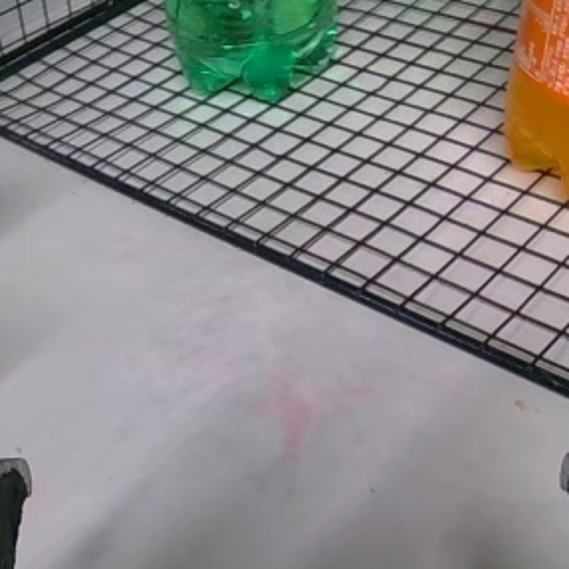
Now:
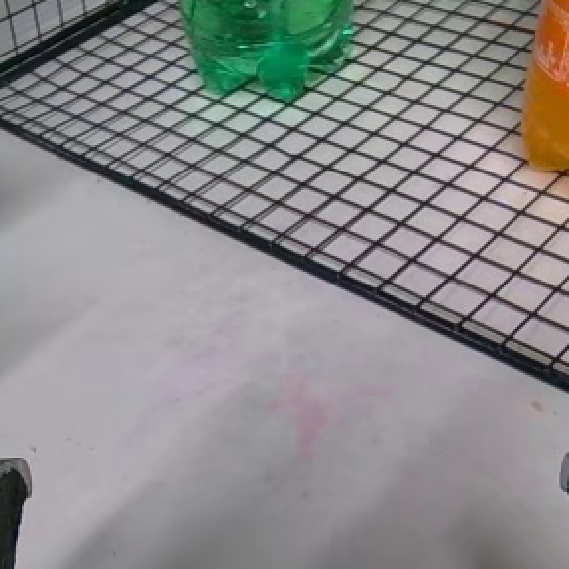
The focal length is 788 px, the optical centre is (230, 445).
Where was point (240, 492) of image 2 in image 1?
[226, 492]
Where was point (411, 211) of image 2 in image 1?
[395, 210]
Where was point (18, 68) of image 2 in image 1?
[3, 69]
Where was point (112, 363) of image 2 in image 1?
[98, 364]
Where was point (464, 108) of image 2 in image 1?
[448, 108]
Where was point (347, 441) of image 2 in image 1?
[333, 439]
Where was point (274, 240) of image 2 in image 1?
[259, 241]
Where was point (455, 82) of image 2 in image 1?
[438, 82]
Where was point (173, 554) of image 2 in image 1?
[159, 553]
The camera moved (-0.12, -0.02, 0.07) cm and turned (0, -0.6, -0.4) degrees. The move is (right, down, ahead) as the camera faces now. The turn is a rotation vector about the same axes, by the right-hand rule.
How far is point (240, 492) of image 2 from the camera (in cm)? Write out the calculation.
Match in image 1: (226, 492)
Lens distortion: small
Without the rotation = (226, 492) rotated by (0, 0.6, 0.4) degrees = (234, 492)
Shift in x = 234 − 240 = -6 px, too small to triangulate
Depth ≈ 17.3 cm
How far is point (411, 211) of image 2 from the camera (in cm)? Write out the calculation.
Match in image 1: (395, 210)
Lens distortion: small
Without the rotation = (395, 210) rotated by (0, 0.6, 0.4) degrees = (405, 211)
Shift in x = 405 − 411 = -6 px, too small to triangulate
Depth ≈ 23.2 cm
